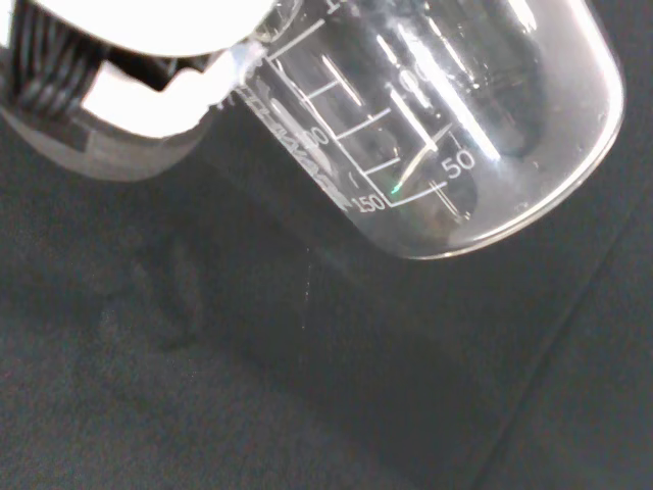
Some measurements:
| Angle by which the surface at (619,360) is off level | 0° |
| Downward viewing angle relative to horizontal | 61° |
